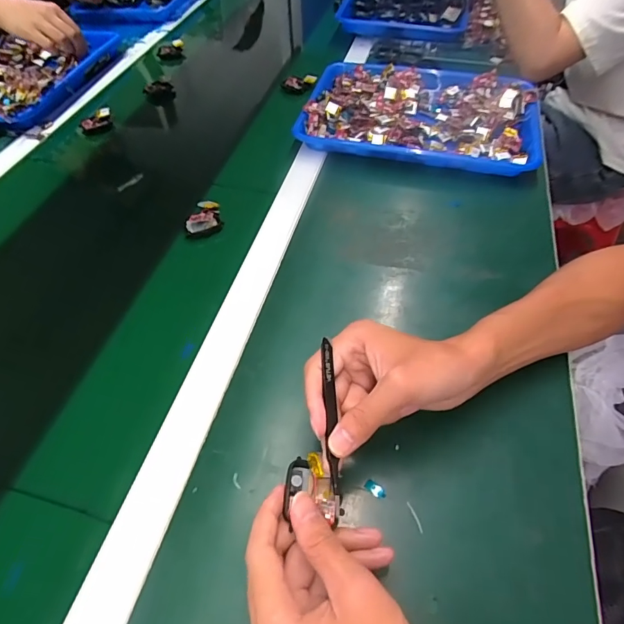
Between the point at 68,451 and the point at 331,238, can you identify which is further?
the point at 331,238

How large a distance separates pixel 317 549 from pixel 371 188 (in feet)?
1.437

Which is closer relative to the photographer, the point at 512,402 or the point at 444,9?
the point at 512,402

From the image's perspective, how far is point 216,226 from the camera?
519 mm

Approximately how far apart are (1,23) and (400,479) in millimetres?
925

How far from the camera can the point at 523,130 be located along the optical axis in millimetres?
619

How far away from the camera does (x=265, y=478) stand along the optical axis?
34.5cm

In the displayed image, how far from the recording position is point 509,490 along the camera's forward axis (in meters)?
0.324

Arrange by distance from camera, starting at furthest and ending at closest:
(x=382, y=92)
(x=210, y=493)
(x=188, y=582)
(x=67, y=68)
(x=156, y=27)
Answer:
(x=156, y=27), (x=67, y=68), (x=382, y=92), (x=210, y=493), (x=188, y=582)

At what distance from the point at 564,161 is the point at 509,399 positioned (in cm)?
73.7

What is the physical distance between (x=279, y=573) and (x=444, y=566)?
0.130m

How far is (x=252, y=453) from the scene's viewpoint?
1.173 feet

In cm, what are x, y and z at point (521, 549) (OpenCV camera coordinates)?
(14.7, 16.7, 30.0)

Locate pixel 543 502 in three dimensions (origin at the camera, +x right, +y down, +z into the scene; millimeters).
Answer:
(173, 143, 320)

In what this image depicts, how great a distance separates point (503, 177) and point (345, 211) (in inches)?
8.83

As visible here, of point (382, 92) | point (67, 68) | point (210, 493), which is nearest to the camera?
point (210, 493)

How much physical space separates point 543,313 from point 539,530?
0.537ft

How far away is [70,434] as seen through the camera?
366mm

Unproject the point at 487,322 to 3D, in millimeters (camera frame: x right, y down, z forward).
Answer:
(139, 8, 338)

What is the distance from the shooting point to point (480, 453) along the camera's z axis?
340mm

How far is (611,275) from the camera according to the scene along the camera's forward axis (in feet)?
1.249

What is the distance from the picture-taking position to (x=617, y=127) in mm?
831

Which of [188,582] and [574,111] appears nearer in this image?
[188,582]
